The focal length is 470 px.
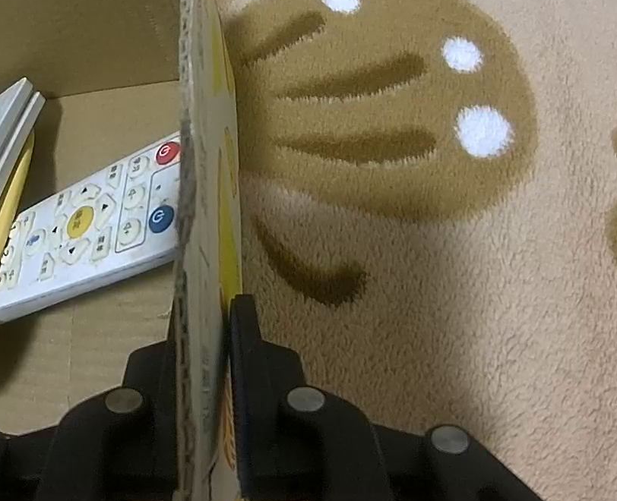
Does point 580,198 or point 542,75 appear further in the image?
point 542,75

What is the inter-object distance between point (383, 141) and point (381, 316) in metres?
0.08

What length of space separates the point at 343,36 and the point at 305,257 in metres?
0.12

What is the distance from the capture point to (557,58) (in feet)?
0.72

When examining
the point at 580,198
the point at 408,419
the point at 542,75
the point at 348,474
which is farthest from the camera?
the point at 542,75

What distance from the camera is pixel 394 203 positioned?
191 mm

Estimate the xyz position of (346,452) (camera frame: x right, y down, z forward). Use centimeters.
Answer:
(0.7, 3.3, 7.2)

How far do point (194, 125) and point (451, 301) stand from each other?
13.0 centimetres

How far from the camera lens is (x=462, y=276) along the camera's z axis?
18.1cm

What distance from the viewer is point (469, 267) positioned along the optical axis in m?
0.18

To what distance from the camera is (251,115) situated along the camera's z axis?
0.20 metres

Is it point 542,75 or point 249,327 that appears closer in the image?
point 249,327

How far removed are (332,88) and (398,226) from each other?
0.07 meters

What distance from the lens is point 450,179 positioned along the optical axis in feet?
0.64

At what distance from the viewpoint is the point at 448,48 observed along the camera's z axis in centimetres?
21.9

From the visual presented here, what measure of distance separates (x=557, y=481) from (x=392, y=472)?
0.427 feet

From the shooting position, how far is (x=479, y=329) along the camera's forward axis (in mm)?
174

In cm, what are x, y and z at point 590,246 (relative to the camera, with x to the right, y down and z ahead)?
(12.8, 0.3, 18.3)

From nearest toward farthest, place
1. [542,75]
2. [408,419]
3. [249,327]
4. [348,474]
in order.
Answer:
1. [348,474]
2. [249,327]
3. [408,419]
4. [542,75]

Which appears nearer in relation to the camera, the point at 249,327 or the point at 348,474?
the point at 348,474

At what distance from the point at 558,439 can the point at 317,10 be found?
23.4 cm

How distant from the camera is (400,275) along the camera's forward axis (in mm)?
181

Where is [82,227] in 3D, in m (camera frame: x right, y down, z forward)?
(-0.068, -0.006, 0.131)
